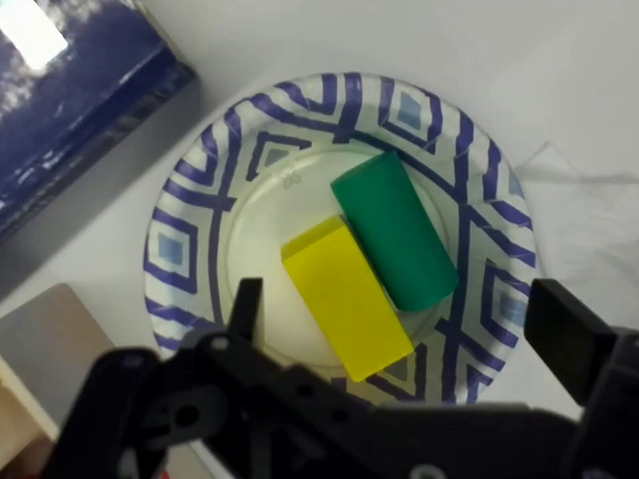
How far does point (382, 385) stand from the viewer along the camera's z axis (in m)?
0.217

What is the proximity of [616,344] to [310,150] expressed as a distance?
13.4 centimetres

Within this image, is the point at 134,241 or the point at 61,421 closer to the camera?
the point at 61,421

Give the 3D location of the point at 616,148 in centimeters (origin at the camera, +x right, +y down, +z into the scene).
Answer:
(13.2, -4.1, 22.3)

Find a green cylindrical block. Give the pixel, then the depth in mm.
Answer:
(395, 229), 198 mm

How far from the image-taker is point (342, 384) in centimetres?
22.2

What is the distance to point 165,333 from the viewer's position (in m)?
0.188

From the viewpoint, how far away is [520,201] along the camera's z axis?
189mm

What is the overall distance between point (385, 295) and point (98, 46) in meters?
0.137

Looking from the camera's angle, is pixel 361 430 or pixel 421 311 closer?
pixel 361 430

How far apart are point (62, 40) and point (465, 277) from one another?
177mm

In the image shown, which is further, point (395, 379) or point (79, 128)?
point (395, 379)

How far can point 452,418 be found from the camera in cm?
9.4

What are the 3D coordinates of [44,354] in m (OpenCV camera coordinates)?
(-0.099, 0.042, 0.173)

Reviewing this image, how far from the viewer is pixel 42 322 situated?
0.183 m

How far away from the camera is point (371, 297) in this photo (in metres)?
0.197

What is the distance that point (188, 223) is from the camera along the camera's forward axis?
18.8cm

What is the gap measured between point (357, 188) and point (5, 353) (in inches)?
5.42
